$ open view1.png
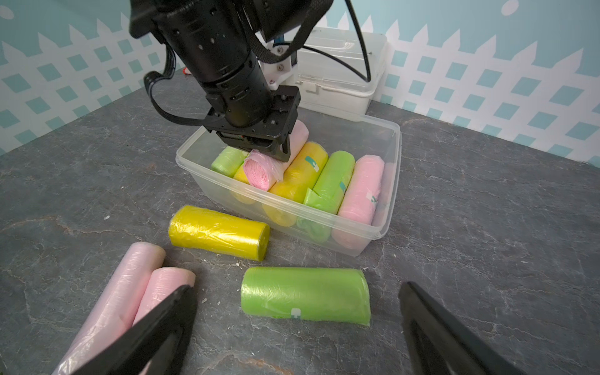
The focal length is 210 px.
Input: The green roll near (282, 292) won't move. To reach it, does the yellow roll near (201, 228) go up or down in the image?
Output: down
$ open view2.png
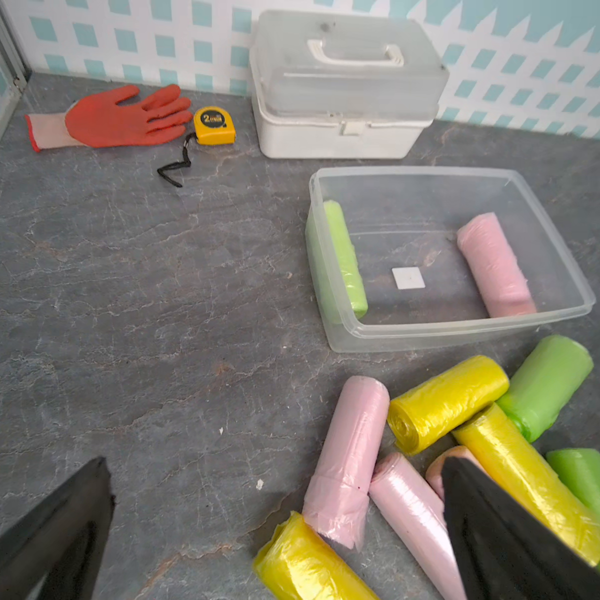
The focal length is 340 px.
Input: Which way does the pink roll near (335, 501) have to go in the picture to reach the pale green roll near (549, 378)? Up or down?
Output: up
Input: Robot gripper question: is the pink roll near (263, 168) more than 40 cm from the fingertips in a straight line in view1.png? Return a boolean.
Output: false
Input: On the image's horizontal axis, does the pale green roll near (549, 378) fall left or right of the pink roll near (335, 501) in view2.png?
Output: right
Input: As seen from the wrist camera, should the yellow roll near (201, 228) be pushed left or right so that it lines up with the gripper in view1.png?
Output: right
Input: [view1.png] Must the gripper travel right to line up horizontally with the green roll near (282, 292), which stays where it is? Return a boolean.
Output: false
